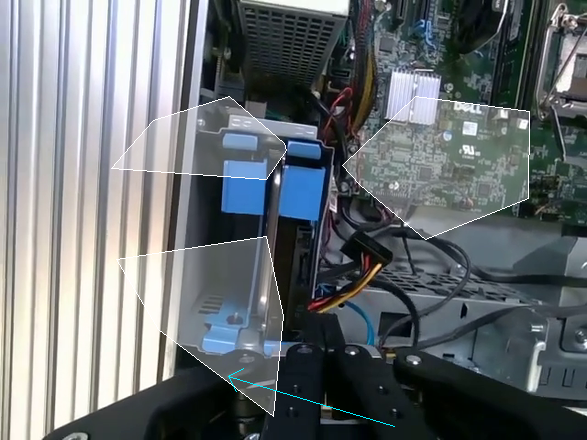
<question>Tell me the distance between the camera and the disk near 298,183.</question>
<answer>7.3 inches</answer>
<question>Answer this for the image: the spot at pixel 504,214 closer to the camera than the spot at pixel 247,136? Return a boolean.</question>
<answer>false</answer>
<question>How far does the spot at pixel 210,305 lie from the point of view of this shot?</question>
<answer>9.8 inches</answer>
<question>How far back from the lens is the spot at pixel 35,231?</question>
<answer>13.2 inches</answer>
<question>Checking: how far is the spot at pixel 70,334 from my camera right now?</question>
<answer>13.6 inches</answer>
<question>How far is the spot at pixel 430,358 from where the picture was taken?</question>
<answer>4.4 inches</answer>
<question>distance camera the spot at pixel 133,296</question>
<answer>13.7 inches</answer>
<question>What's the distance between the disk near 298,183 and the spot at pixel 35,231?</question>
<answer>11.3 inches</answer>
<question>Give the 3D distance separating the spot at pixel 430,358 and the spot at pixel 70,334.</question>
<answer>14.0 inches</answer>
